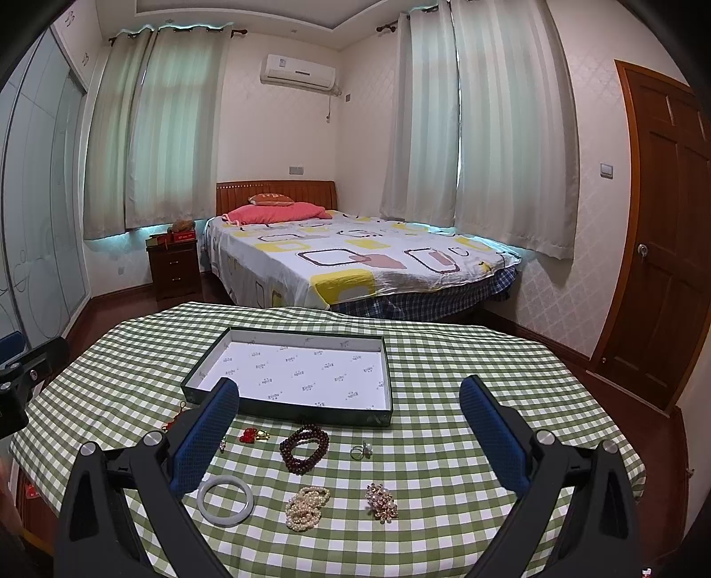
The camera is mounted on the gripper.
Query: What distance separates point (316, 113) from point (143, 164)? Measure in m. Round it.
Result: 1.9
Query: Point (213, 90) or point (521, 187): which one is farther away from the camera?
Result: point (213, 90)
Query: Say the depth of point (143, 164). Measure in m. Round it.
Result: 1.7
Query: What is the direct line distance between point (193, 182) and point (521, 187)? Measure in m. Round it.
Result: 2.6
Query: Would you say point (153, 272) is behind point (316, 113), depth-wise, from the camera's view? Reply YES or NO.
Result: NO
